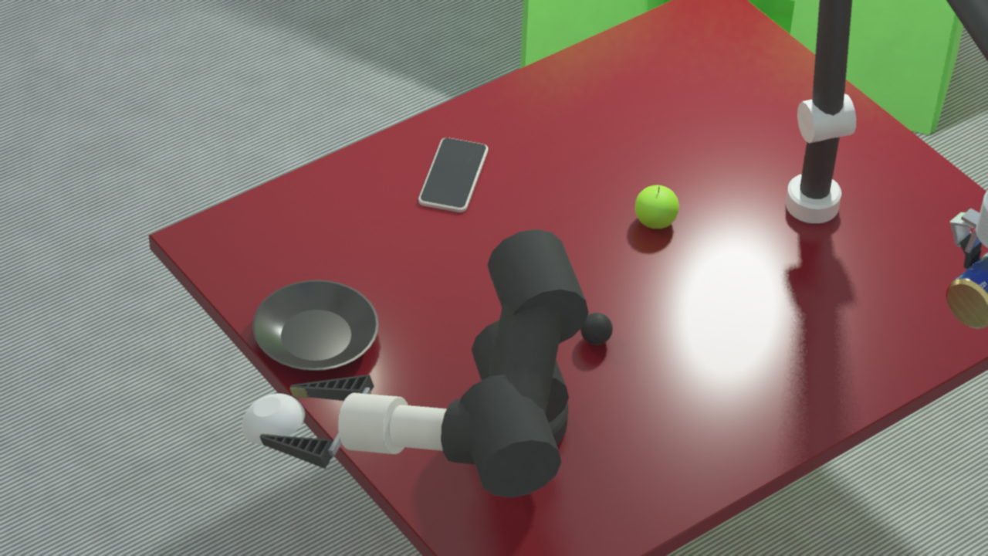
**I need to know which of the bowl at (272, 417) and the phone at (453, 174) is farther from the camera.**
the phone

**Tell me how far it is between the ball at (597, 329) and the plate at (315, 324). No need to be exact.**
0.4 m

**Give me the depth of the plate at (315, 324). No need to be exact.**
3.2 m

**am i right that pixel (848, 72) is further from camera than pixel (487, 456)
Return a boolean.**
true

**how far away is the phone at (453, 174) from the bowl at (272, 417)
No need to be exact.**
0.6 m

**In this image, which is closer: the ball at (597, 329) or pixel (861, 83)?**
the ball at (597, 329)

**How much distance separates the camera from pixel (296, 387)? No need to be exact.**
3.0 m

**I'd like the distance from the camera to pixel (808, 178). No need to be exact.**
3.4 m

